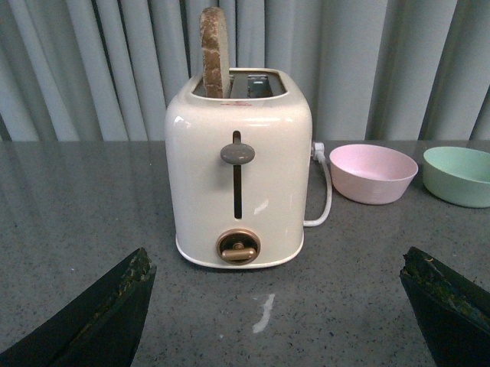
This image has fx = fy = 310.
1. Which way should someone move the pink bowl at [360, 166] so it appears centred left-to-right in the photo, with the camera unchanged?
Left.
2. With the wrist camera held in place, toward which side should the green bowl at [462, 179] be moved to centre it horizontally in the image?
Left.
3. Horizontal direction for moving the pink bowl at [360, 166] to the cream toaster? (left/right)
Left.
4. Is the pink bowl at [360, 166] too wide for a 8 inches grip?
No.
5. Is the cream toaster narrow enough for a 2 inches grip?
No.
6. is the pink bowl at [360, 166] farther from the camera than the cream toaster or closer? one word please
Farther.
